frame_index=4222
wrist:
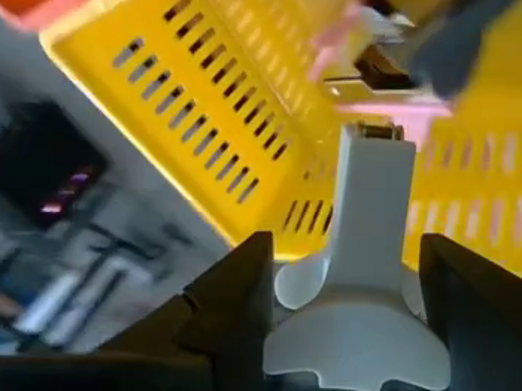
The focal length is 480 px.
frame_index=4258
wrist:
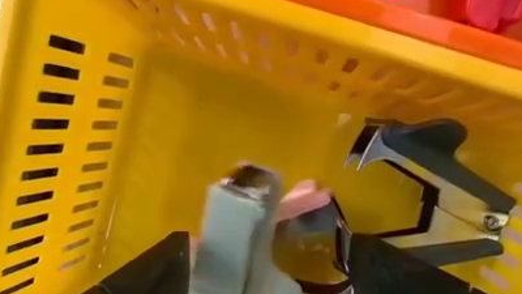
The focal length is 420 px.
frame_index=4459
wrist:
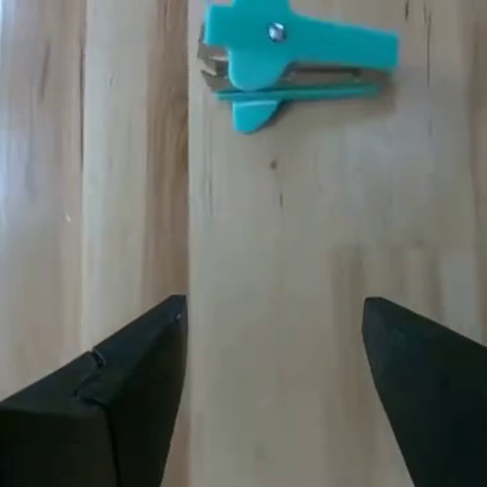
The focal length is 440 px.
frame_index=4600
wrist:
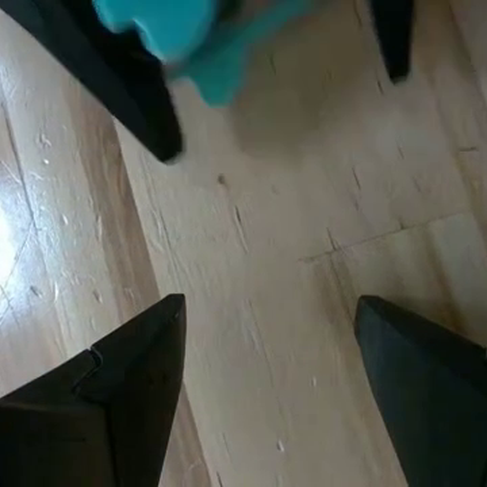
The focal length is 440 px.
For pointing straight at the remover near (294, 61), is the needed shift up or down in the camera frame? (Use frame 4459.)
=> up
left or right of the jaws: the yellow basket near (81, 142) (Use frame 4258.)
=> left
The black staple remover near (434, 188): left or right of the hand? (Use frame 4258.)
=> right
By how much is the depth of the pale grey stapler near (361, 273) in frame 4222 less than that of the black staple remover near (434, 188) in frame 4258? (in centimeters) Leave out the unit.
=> 3.6
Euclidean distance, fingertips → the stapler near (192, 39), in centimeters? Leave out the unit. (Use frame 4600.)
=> 6.7
